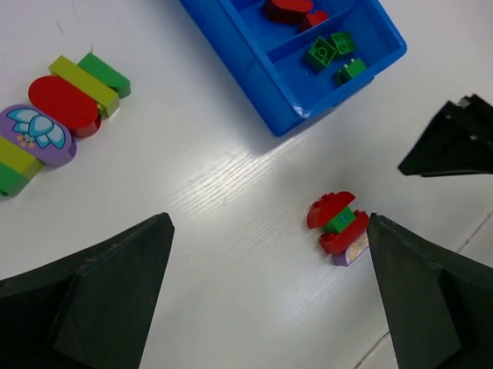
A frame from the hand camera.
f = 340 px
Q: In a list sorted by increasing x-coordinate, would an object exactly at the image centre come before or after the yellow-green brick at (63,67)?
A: After
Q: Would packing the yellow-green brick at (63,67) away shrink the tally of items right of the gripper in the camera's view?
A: No
